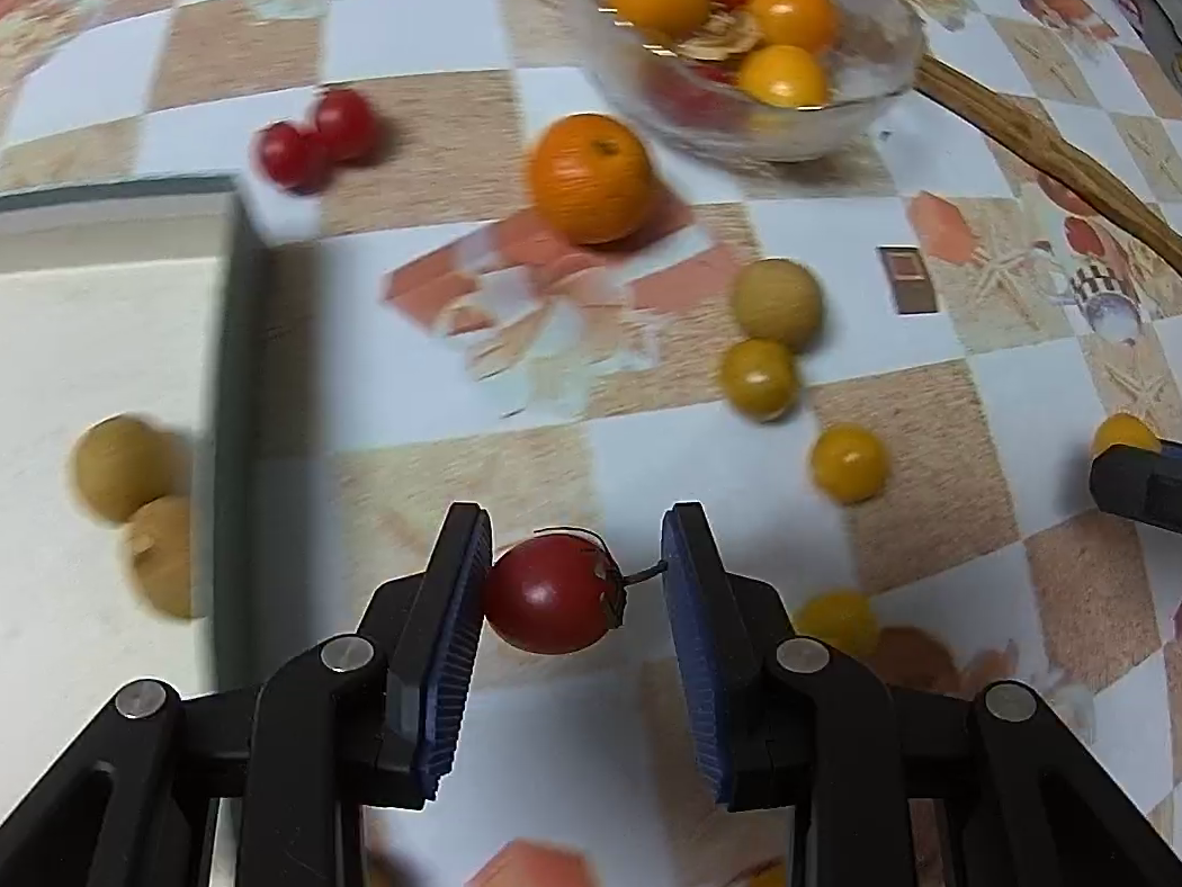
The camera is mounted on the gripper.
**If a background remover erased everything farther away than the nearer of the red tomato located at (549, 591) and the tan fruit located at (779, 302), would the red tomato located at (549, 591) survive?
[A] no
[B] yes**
[B]

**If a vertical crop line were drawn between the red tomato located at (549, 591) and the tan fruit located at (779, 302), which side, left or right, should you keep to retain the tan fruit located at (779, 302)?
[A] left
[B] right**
[B]

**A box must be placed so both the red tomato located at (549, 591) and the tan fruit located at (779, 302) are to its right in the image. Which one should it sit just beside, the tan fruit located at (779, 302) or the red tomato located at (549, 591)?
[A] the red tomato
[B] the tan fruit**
[A]

